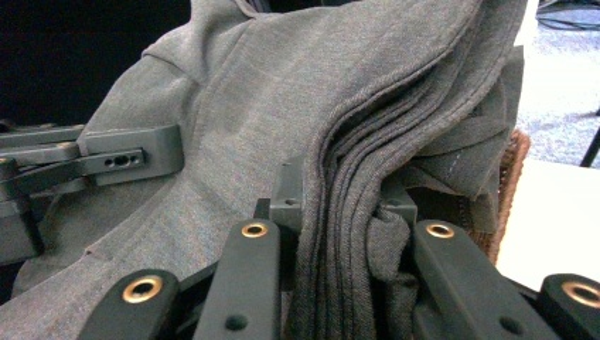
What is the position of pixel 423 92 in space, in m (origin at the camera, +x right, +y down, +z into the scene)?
(0.034, -0.021, 0.085)

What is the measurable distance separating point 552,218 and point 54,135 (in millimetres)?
447

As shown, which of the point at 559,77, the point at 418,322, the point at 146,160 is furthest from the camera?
the point at 559,77

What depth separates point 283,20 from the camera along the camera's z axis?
0.129m

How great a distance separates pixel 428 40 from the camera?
8.4 centimetres

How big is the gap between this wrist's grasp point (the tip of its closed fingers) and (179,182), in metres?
0.062

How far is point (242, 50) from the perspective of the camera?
0.136 metres

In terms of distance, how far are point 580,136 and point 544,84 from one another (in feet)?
1.063

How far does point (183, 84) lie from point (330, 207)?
97 millimetres

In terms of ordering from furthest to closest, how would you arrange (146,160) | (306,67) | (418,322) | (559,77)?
(559,77) → (146,160) → (306,67) → (418,322)

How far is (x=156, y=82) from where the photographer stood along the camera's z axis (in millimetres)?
147

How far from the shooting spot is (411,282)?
0.229 feet

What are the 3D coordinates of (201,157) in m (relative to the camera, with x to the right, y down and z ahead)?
(-0.041, -0.005, 0.128)

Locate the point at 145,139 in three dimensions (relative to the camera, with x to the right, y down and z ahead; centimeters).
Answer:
(-6.4, -1.3, 12.8)

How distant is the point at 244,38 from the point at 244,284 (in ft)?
0.380

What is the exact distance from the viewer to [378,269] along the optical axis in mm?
71

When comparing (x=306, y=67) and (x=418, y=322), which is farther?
(x=306, y=67)

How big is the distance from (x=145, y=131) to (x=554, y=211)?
0.412 meters

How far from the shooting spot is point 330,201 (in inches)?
3.14

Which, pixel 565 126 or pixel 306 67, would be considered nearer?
pixel 306 67

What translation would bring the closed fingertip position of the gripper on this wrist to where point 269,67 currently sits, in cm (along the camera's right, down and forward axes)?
(-2.1, -4.8, 1.1)

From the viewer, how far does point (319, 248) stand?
0.076m

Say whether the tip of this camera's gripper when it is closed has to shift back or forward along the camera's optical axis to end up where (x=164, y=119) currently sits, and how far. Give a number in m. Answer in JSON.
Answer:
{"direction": "forward", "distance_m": 0.028}

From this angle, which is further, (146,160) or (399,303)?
(146,160)

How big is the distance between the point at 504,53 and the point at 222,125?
3.92 inches

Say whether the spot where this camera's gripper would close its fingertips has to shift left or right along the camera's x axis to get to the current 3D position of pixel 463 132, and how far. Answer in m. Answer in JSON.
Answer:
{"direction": "right", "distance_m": 0.040}

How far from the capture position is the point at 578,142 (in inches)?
40.83
